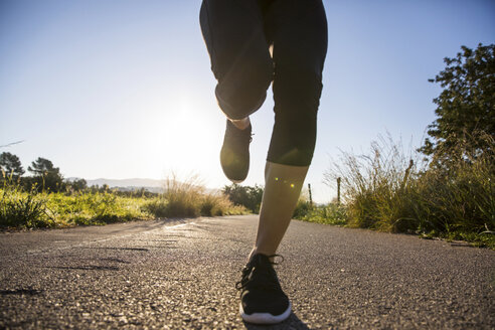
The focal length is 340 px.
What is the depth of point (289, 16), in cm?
72.8
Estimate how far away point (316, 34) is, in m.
0.73
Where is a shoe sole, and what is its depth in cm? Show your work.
Location: (265, 316)
Endpoints: (240, 316), (290, 314)
Apparent span = sqrt((290 - 240)^2 + (316 - 314)^2) = 50 px
Physical span ≈ 9.3 cm
Distance = focal length * physical span / apparent span = 340 * 9.3 / 50 = 63.2 cm
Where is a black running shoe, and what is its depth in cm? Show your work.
Location: (262, 293)
Endpoints: (254, 256), (269, 323)
Apparent span = sqrt((269 - 254)^2 + (323 - 256)^2) = 69 px
Physical span ≈ 13.4 cm
Distance = focal length * physical span / apparent span = 340 * 13.4 / 69 = 66.0 cm
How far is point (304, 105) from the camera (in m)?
0.71
